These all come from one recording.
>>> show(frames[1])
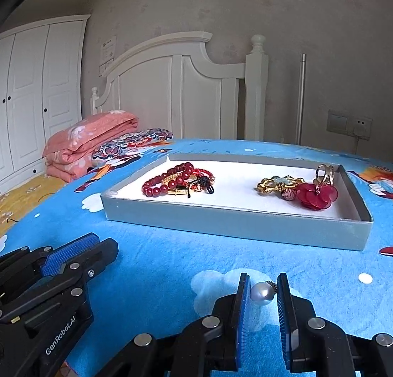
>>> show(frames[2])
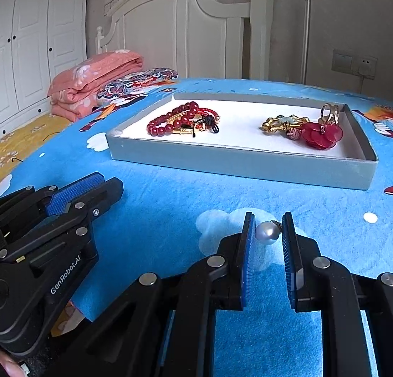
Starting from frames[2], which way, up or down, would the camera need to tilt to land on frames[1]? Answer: up
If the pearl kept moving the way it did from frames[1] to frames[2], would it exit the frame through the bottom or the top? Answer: the top
